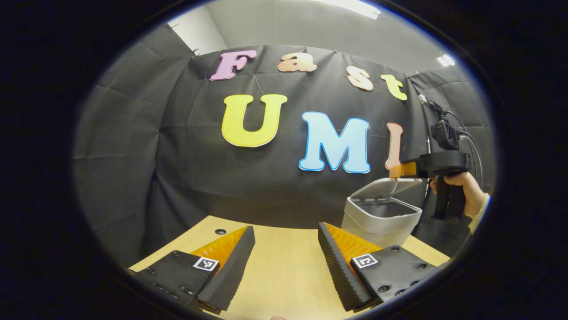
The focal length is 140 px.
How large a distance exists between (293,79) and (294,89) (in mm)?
99

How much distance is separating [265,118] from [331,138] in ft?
1.242

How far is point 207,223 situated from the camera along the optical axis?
66.0 cm

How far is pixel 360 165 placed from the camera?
29.15 inches

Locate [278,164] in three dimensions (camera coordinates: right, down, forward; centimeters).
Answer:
(-2.4, 0.6, 73.8)

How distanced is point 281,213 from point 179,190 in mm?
662

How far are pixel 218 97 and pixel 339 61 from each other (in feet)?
3.167

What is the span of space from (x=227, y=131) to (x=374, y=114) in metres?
0.952

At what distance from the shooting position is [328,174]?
74.4 cm

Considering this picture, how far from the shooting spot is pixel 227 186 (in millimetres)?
730

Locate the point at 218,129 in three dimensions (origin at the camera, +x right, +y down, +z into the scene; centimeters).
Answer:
(-36.1, -22.1, 72.1)

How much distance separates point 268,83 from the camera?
2.456ft

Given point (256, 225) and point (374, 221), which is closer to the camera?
point (374, 221)

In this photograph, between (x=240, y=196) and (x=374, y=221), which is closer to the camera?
(x=374, y=221)

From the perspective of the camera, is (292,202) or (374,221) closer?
(374,221)

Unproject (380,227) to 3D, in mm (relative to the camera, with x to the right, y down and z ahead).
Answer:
(253, 185, 266)

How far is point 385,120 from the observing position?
0.786 m

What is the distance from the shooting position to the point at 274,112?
0.727 m

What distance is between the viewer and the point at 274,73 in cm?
75.3

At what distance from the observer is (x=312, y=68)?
0.775 m

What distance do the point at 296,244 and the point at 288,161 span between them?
0.485 m
